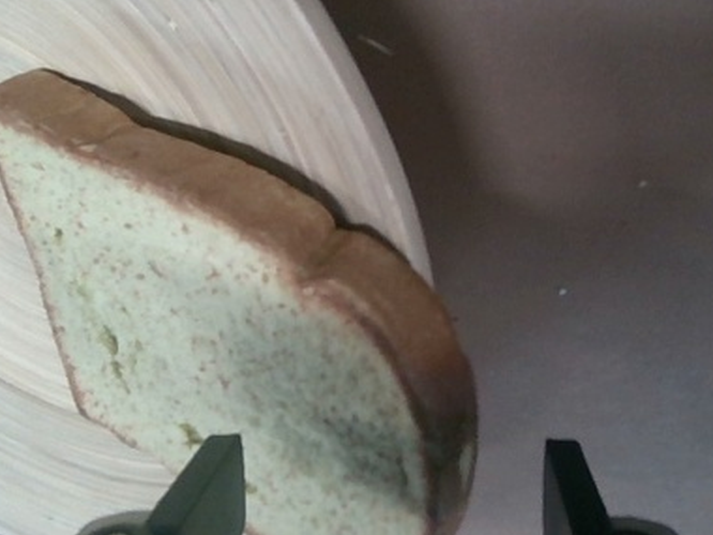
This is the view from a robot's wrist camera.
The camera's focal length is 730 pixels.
<question>Determine whether the point at 700,147 is located at a distance greater than 9cm from the camera.
A: No
B: Yes</question>
<answer>B</answer>
<question>what depth is the point at 680,421 at
A: 19.6cm
B: 32.1cm</question>
<answer>A</answer>
<question>Work out how far the point at 680,267 is from the camera's viewpoint.
A: 8.6cm
B: 16.9cm</question>
<answer>B</answer>
<question>Which has more distance from the camera: the point at 648,336 or the point at 402,246?
A: the point at 648,336
B: the point at 402,246</question>
<answer>A</answer>
